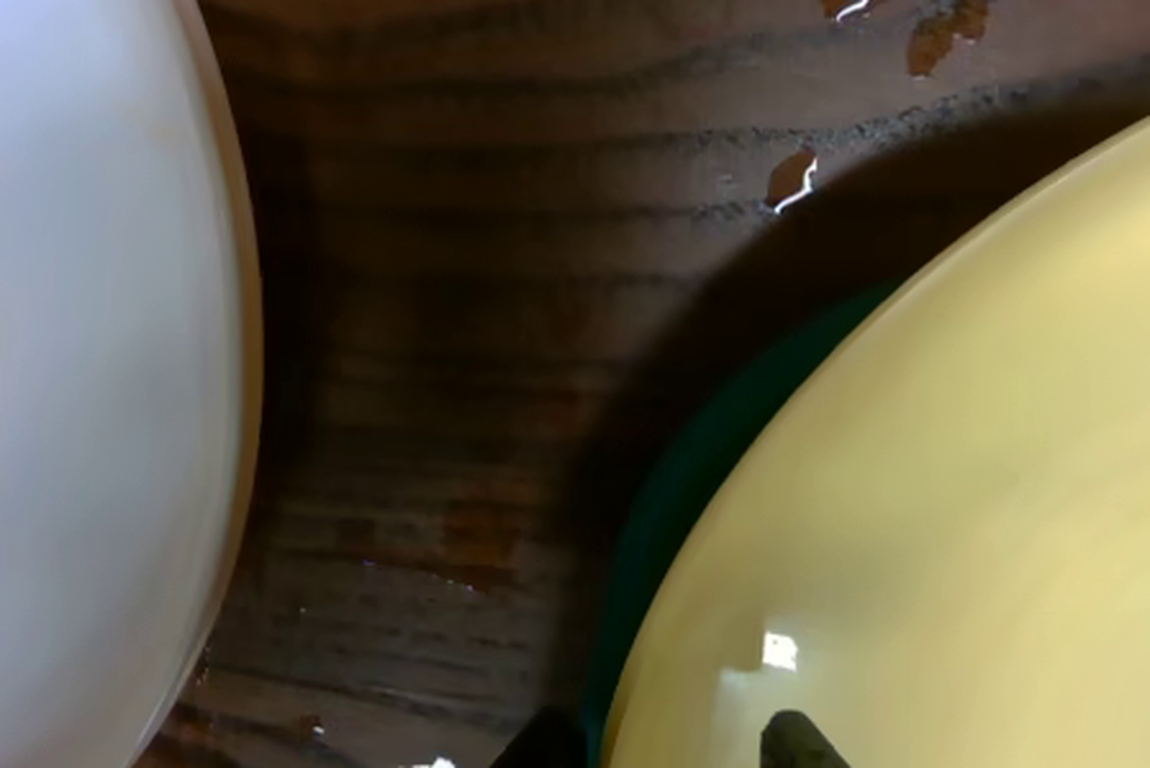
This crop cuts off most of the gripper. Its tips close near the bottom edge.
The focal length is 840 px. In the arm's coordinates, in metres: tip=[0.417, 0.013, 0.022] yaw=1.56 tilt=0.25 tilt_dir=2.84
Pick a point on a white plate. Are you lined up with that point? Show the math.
White plate: at (3, 430)
Spot straight below the gripper: (664, 731)
Error right in the picture ≈ -0.084 m
Error up in the picture ≈ 0.033 m
Picture right, in the arm's axes = (cos(yaw), sin(yaw)) = (cos(1.56), sin(1.56)) = (0.011, 1.000)
Picture up, in the arm's axes = (-sin(yaw), cos(yaw)) = (-1.000, 0.011)
Move = error right × picture right + error up × picture up = -0.084 × (0.011, 1.000) + 0.033 × (-1.000, 0.011) = (-0.034, -0.084) m
Target = tip + move = (0.417, 0.013) + (-0.034, -0.084) = (0.383, -0.071) m
Length of the move = √((-0.034)² + (-0.084)²) = 0.091 m
Lined up (within 0.02 m)? 0.091 ≥ 0.02, so no
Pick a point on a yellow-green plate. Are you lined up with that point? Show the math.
Yellow-green plate: at (1133, 504)
Spot straight below the gripper: (664, 731)
Error right in the picture ≈ 0.058 m
Error up in the picture ≈ 0.026 m
Picture right, in the arm's axes = (cos(yaw), sin(yaw)) = (cos(1.56), sin(1.56)) = (0.011, 1.000)
Picture up, in the arm's axes = (-sin(yaw), cos(yaw)) = (-1.000, 0.011)
Move = error right × picture right + error up × picture up = 0.058 × (0.011, 1.000) + 0.026 × (-1.000, 0.011) = (-0.025, 0.058) m
Target = tip + move = (0.417, 0.013) + (-0.025, 0.058) = (0.392, 0.071) m
Length of the move = √((-0.025)² + 0.058²) = 0.063 m
Lined up (within 0.02 m)? 0.063 ≥ 0.02, so no
